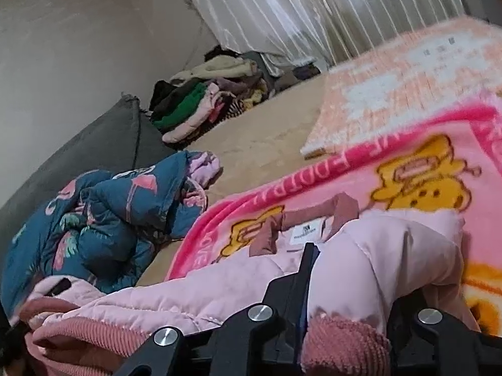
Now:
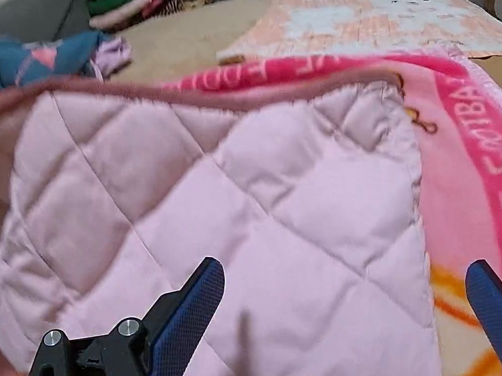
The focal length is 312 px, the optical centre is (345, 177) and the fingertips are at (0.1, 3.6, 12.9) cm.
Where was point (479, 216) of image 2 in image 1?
out of view
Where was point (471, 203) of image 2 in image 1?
out of view
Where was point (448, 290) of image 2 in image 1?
out of view
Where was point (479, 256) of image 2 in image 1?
out of view
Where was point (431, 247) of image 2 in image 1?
[485, 259]
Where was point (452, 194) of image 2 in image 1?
[496, 218]
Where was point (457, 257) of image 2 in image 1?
out of view
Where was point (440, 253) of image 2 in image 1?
[492, 261]
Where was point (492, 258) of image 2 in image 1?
out of view
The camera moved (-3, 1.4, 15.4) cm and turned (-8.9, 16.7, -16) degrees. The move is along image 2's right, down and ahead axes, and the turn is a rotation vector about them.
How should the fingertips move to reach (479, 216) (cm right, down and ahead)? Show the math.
Same point in image 1: out of view, so can't triangulate
Depth ~ 28.1 cm
Right of the camera ~ 13.0 cm
Down from the camera ~ 3.8 cm
Offset = (right, down, depth) - fingertips = (13.0, 3.8, 28.1) - (0.1, 3.6, 12.9) = (12.9, 0.2, 15.2) cm
Between the fingers? no
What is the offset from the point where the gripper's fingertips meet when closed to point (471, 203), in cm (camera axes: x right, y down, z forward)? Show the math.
Same point in image 1: out of view, so can't triangulate
Depth ~ 29.3 cm
Right of the camera ~ 12.6 cm
Down from the camera ~ 2.5 cm
Offset = (right, down, depth) - fingertips = (12.6, 2.5, 29.3) - (0.1, 3.6, 12.9) = (12.5, -1.1, 16.4) cm
Between the fingers? no
